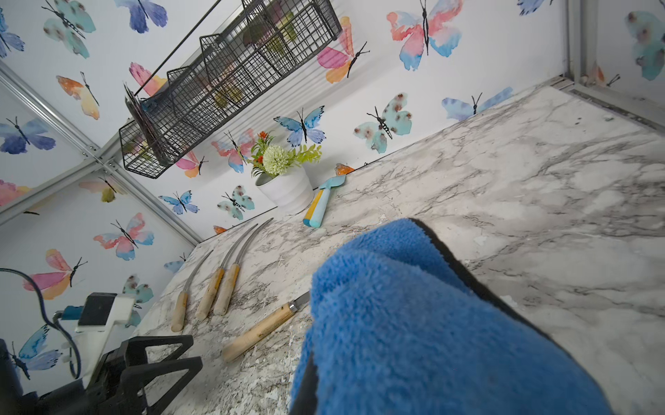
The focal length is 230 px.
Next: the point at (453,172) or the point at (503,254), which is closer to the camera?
the point at (503,254)

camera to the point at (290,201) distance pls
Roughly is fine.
~59 centimeters

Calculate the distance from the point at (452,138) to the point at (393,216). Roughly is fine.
~22 centimeters

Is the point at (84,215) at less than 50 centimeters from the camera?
no

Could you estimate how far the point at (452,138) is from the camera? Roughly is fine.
~48 centimeters

